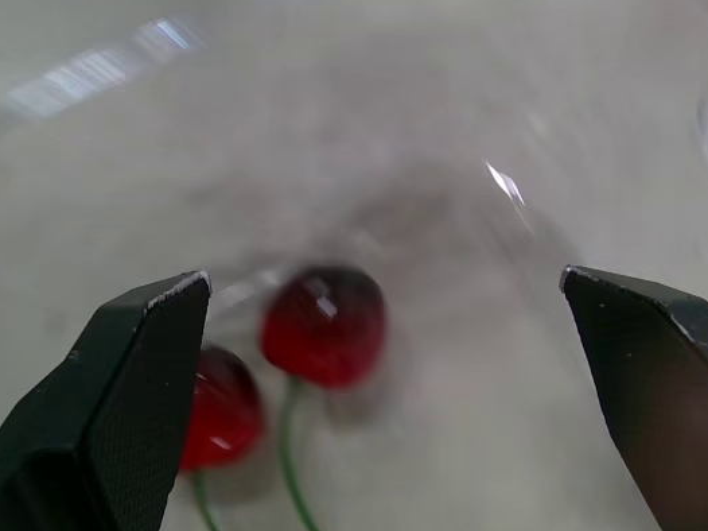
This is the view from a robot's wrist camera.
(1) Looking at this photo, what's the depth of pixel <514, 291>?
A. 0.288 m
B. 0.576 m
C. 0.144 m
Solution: C
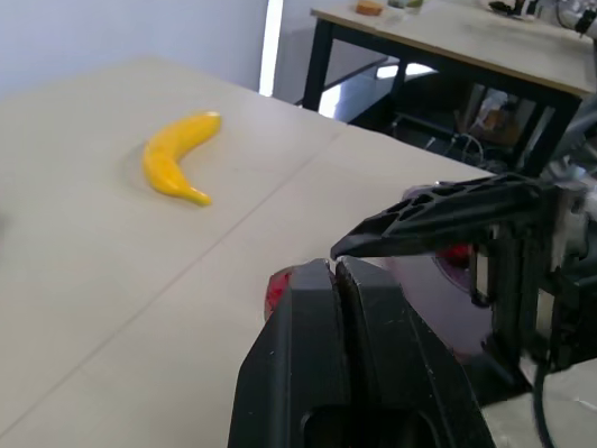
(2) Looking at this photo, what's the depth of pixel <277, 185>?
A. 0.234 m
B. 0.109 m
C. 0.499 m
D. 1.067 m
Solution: C
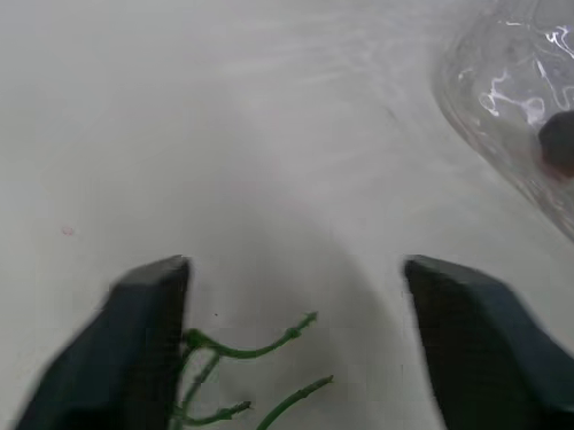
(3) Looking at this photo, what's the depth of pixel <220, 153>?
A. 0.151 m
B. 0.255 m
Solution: A
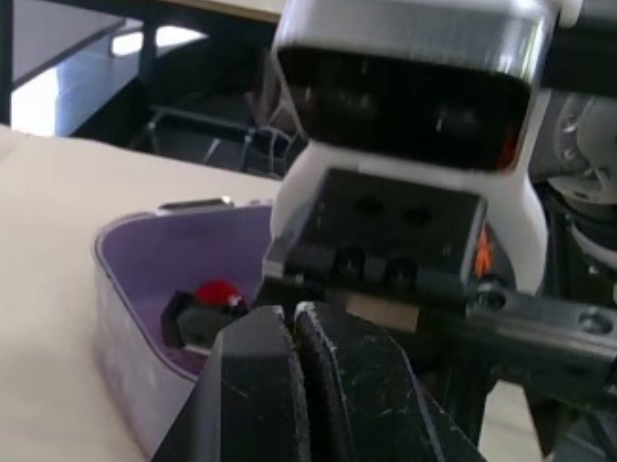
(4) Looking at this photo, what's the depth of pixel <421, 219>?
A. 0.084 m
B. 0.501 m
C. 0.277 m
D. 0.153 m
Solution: D
